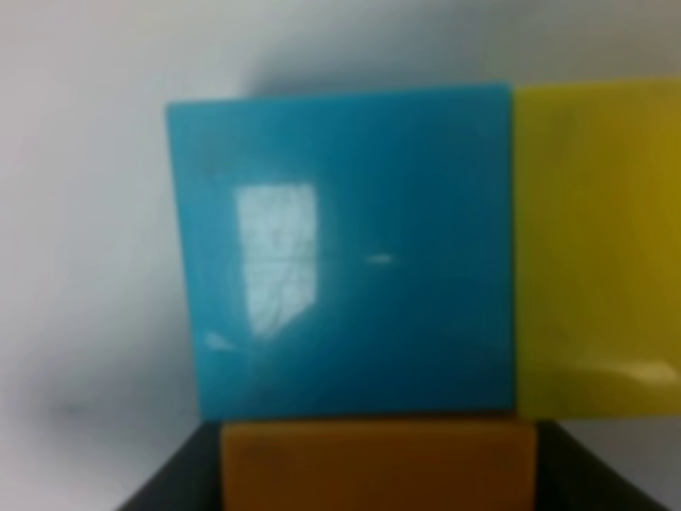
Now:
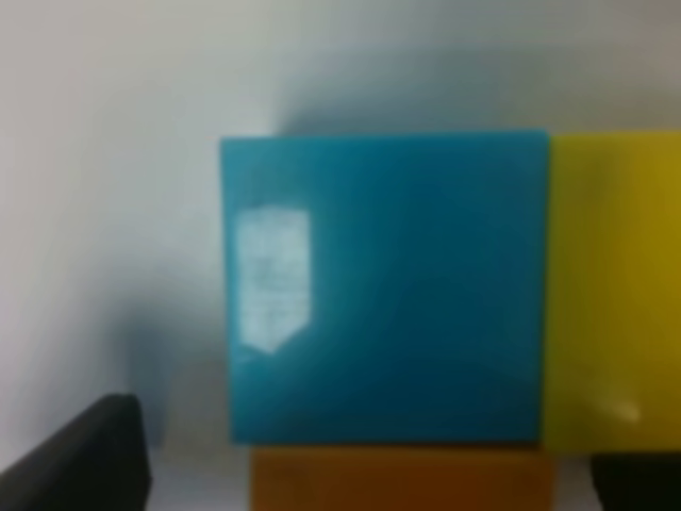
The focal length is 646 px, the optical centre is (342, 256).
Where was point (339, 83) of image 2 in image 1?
[322, 35]
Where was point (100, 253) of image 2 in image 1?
[87, 221]
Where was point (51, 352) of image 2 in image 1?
[45, 323]
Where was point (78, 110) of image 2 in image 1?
[56, 75]
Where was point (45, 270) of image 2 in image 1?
[33, 241]
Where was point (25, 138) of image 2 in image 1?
[5, 107]
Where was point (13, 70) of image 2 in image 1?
out of view
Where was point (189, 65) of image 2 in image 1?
[167, 23]
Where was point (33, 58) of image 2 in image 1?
[9, 24]
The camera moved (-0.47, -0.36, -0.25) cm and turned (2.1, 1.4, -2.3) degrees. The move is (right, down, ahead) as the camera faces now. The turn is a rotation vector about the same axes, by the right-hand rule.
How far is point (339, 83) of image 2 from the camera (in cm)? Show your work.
Same point in image 1: (322, 35)
Lens distortion: small
Without the rotation = (322, 35) rotated by (-2.1, -1.4, 2.3) degrees = (315, 60)
Shift in x = 315 - 339 = -24 px
Pixels from centre = 315 - 342 = -27 px
Depth = (focal length * move right - pixels from centre * move ahead) / shift = (646 * (-0.47) - (-27) * (-0.25)) / (-24) = (-303.62 - 6.75) / (-24) = -310.37 / (-24) = 12.9 cm
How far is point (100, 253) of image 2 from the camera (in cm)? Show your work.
Same point in image 1: (87, 221)
Lens distortion: small
Without the rotation = (87, 221) rotated by (-2.1, -1.4, 2.3) degrees = (70, 234)
Shift in x = 70 - 100 = -30 px
Pixels from centre = 70 - 342 = -272 px
Depth = (focal length * move right - pixels from centre * move ahead) / shift = (646 * (-0.47) - (-272) * (-0.25)) / (-30) = (-303.62 - 68) / (-30) = -371.62 / (-30) = 12.4 cm
